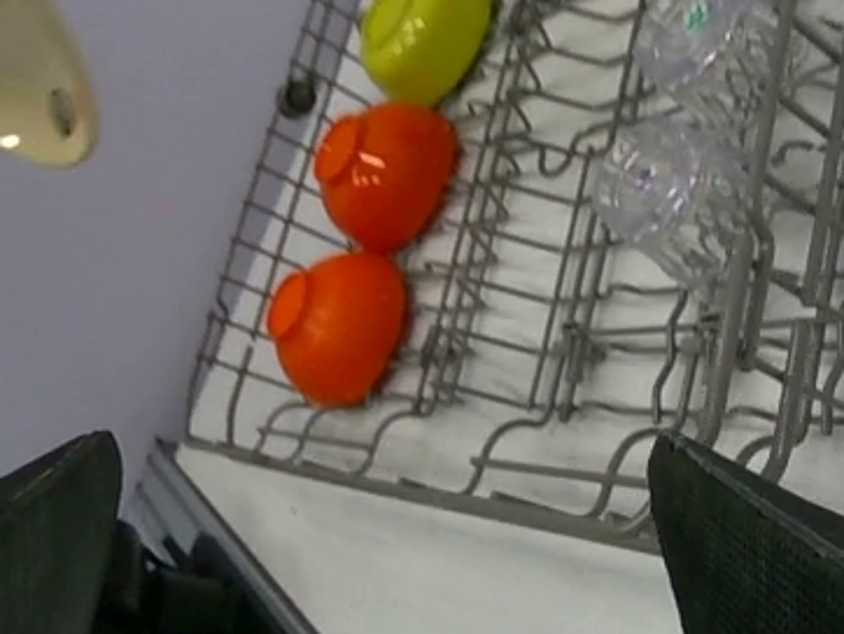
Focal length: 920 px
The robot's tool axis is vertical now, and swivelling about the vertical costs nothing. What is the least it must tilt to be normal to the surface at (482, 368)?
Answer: 0°
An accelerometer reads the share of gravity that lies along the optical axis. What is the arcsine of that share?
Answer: 31°
